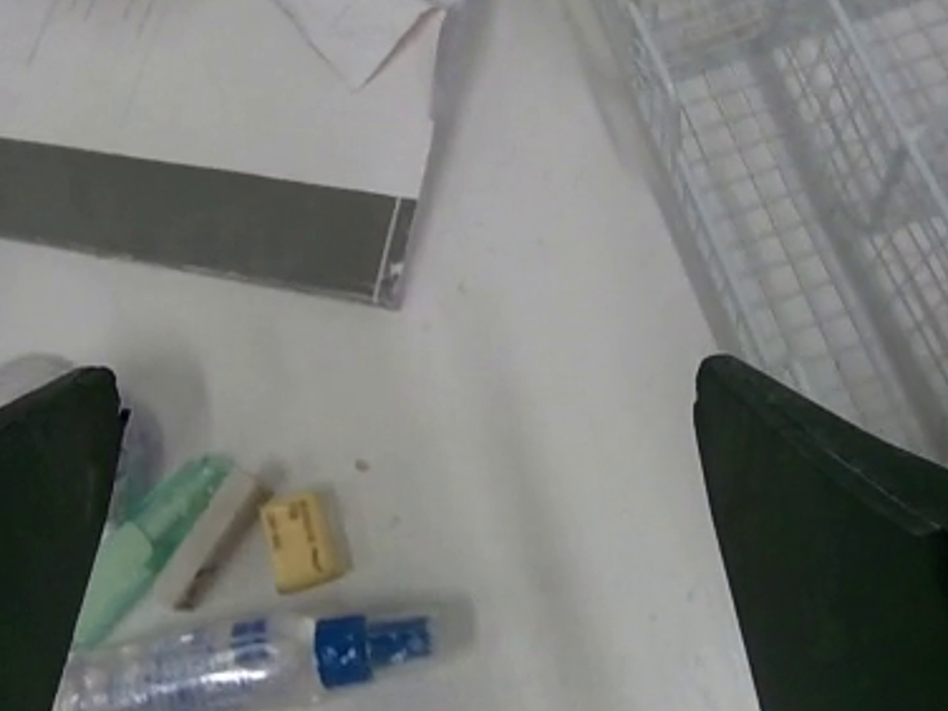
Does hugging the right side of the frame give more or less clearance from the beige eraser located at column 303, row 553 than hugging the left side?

more

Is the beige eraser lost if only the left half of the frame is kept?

no

